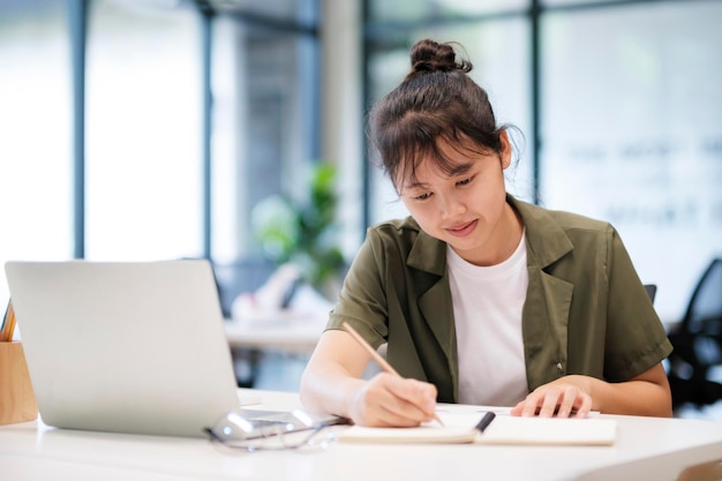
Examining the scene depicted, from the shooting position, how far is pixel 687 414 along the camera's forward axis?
527 centimetres

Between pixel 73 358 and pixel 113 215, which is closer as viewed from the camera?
pixel 73 358

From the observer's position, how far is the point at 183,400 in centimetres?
124

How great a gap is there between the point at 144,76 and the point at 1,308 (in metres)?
5.17

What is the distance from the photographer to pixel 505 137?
176cm

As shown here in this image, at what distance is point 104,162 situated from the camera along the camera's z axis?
20.2ft

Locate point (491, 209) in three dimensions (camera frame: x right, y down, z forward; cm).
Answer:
(23, -5, 168)

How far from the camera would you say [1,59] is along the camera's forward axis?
5.40 meters

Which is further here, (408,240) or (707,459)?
(408,240)

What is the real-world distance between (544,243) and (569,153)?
542cm

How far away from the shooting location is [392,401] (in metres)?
1.29

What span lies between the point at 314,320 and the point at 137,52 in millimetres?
2949

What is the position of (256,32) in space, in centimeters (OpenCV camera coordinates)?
(-81, -161, 757)

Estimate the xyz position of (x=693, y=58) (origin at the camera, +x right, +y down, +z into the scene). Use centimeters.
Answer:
(228, -125, 666)

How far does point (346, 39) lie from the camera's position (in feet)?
26.2

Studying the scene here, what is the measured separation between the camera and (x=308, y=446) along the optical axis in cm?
119

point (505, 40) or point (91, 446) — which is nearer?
point (91, 446)

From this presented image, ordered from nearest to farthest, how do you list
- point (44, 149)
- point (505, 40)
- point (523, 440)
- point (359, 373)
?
1. point (523, 440)
2. point (359, 373)
3. point (44, 149)
4. point (505, 40)

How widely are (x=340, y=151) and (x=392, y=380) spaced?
22.1 ft

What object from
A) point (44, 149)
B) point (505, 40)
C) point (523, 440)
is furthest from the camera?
point (505, 40)

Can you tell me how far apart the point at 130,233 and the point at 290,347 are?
2797 millimetres

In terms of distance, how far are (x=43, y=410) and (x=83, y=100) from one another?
4853 mm

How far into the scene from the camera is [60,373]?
4.36 feet
